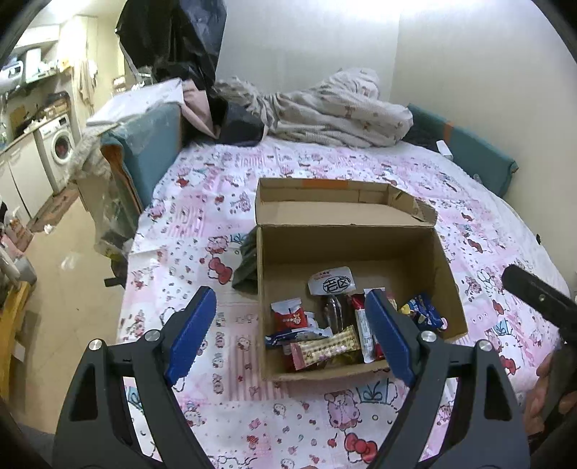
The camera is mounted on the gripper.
depth from camera for the red packet at (290, 317)
28.4 cm

depth from camera for the surface at (240, 383)
24.0 cm

depth from camera for the checked wafer bar at (328, 348)
25.9 cm

depth from camera for the surface at (463, 179)
80.4 cm

depth from camera for the bundled blanket at (335, 111)
90.5 cm

